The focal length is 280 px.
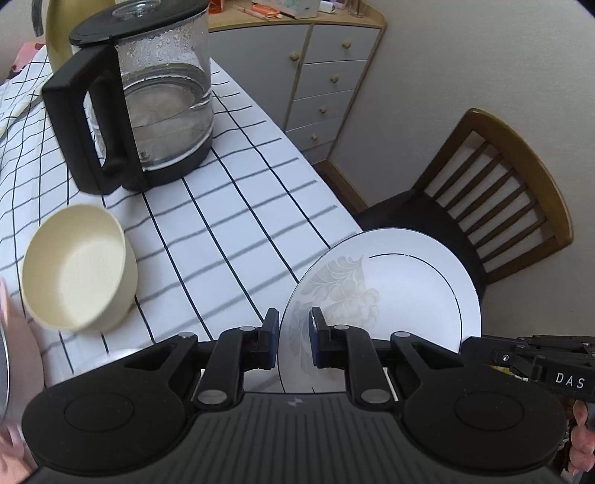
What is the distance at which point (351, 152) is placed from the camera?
112.5 centimetres

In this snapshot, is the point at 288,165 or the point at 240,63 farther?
the point at 240,63

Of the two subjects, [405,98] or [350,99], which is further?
[350,99]

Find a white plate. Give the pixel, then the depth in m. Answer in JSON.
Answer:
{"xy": [391, 298], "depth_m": 0.175}

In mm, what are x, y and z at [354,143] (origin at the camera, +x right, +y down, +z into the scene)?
(248, -429, 1083)

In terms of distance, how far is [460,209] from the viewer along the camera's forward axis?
0.767 m

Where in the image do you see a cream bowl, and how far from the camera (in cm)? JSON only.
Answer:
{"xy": [78, 268], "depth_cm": 21.6}

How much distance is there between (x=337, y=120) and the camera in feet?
3.313

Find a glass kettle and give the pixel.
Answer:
[149, 101]

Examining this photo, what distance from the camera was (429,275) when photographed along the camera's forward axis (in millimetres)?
178

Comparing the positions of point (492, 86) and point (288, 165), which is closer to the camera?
point (288, 165)

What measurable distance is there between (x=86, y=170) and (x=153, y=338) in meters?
0.149

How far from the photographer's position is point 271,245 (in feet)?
0.888

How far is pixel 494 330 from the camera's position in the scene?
0.845 metres

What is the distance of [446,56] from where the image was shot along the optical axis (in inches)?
22.33

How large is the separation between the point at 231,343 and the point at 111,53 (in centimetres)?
20.0

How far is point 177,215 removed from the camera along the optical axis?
0.264 meters

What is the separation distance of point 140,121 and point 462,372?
269 millimetres

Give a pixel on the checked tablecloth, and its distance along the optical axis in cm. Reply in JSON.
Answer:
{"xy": [231, 223], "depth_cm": 27.2}

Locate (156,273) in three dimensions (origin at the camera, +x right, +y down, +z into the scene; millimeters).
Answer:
(-128, 24, 235)

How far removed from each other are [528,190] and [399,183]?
1.670 ft
